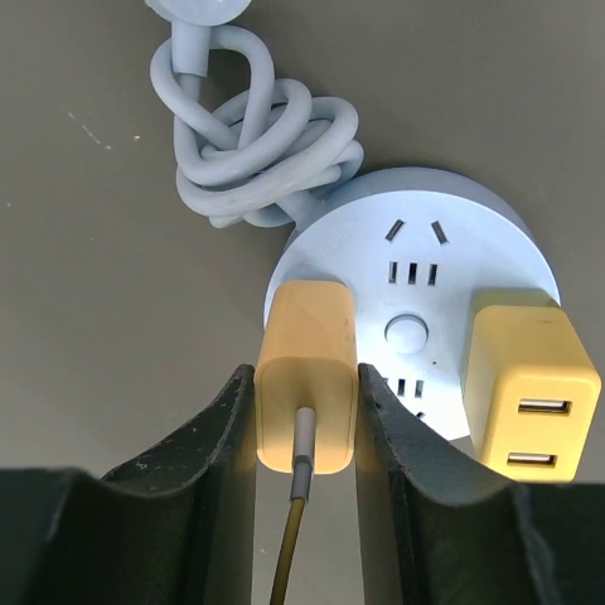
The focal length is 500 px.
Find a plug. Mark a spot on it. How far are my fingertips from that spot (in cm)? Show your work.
Where the fingertips would meet: at (311, 373), depth ≈ 14.9 cm
Plug: at (532, 387), depth ≈ 12.6 cm
Ahead = object depth − fingertip depth = 12.6 − 14.9 = -2.3 cm
Right of the fingertips ≈ 5.7 cm
Down from the fingertips ≈ 0.1 cm
Distance = √(ahead² + right² + down²) = √((-2.3)² + 5.7² + 0.1²) = 6.1 cm
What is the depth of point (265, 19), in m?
0.16
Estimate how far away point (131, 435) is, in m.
0.23
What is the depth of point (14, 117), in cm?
17.6
